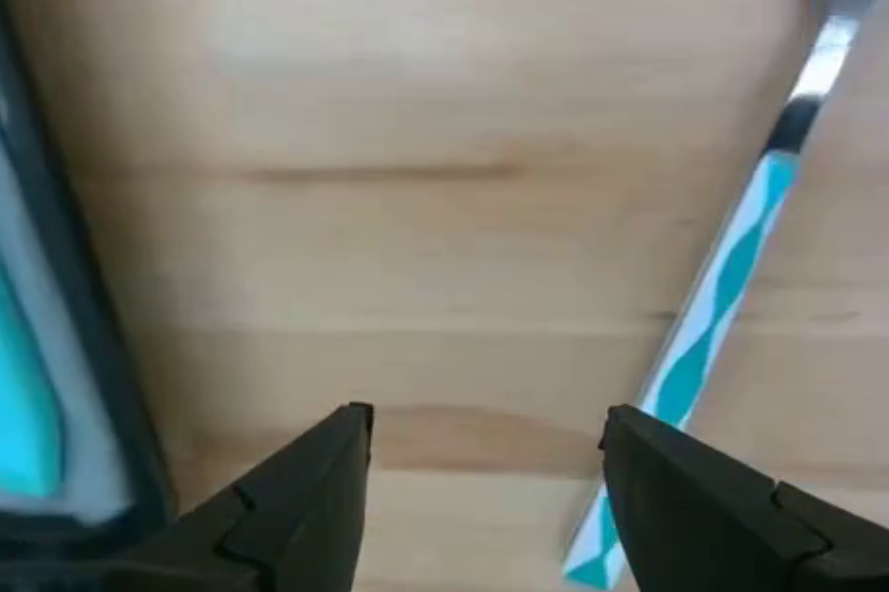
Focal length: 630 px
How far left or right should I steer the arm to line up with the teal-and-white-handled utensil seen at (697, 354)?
About 4.8 centimetres to the right.
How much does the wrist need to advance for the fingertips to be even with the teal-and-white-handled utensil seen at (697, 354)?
3.7 centimetres.
